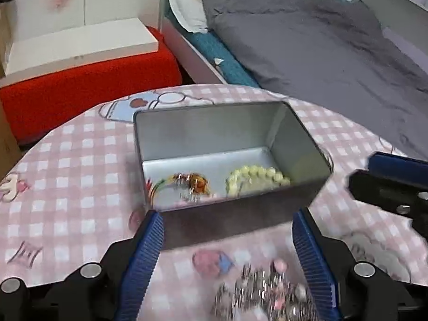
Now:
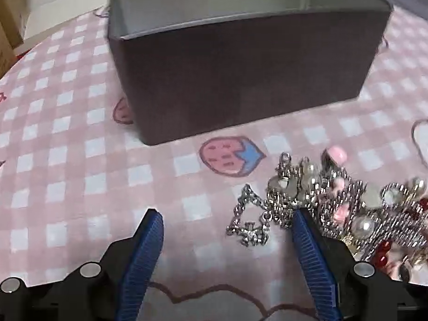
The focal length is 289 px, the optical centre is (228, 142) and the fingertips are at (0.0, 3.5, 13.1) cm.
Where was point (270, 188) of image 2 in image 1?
[237, 286]
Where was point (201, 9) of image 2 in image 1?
[196, 145]
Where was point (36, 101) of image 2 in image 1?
[60, 199]
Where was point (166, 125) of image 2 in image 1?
[169, 237]
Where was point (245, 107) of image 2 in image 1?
[223, 230]
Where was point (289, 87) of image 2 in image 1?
[254, 221]
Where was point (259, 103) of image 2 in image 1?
[232, 227]
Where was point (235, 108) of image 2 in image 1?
[216, 230]
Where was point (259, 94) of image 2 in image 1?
[232, 222]
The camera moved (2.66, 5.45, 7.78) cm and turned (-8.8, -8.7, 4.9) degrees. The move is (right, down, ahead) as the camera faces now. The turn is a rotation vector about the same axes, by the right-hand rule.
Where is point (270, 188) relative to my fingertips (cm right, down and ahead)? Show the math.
Same point in image 1: (237, 286)
Lens distortion: too large to triangulate
Depth by eye ≈ 13.5 cm
Right of the camera = (x − centre x) × depth ÷ focal length = (270 − 228) × 13.5 ÷ 289 = 2.0 cm
Down from the camera = (y − centre y) × depth ÷ focal length = (188 − 142) × 13.5 ÷ 289 = 2.1 cm
Offset = (right, down, depth) − fingertips = (2.0, 2.1, 13.5) − (0.0, 3.5, 13.1) = (2.0, -1.4, 0.4) cm
If I closed now, would that point be between the fingertips? maybe
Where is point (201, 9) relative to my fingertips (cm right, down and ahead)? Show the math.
Same point in image 1: (196, 145)
Lens distortion: too large to triangulate
Depth by eye ≈ 19.0 cm
Right of the camera ≈ -1.9 cm
Down from the camera ≈ -9.5 cm
Offset = (right, down, depth) − fingertips = (-1.9, -9.5, 19.0) − (0.0, 3.5, 13.1) = (-1.9, -13.0, 5.9) cm
If I closed now, would that point be between the fingertips? no
